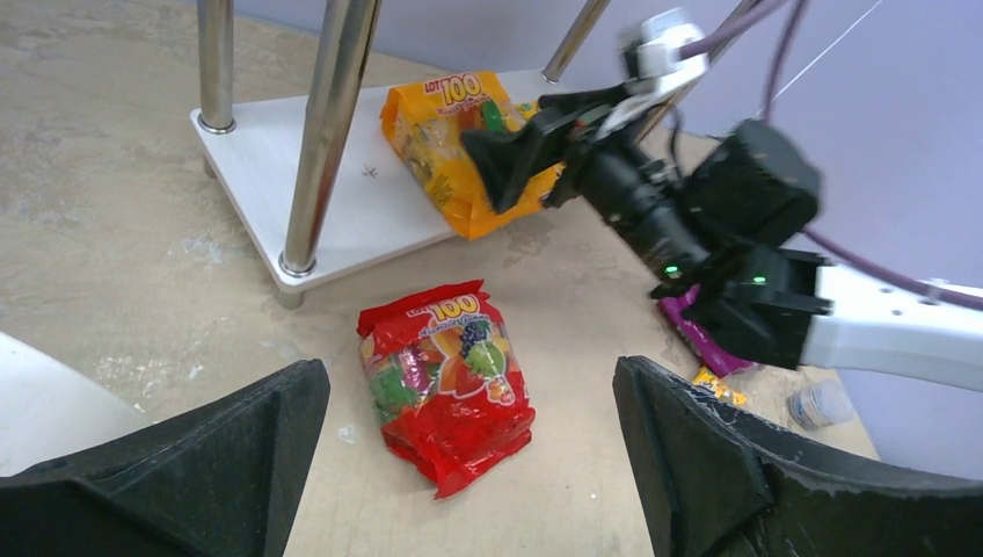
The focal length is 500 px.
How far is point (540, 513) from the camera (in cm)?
47.1
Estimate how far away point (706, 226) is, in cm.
32.2
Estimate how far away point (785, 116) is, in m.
0.945
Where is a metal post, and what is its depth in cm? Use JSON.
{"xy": [346, 29], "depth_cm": 23.7}
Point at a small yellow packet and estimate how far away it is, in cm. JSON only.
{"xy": [456, 103], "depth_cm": 51.5}
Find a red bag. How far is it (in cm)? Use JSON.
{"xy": [456, 412], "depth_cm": 43.4}
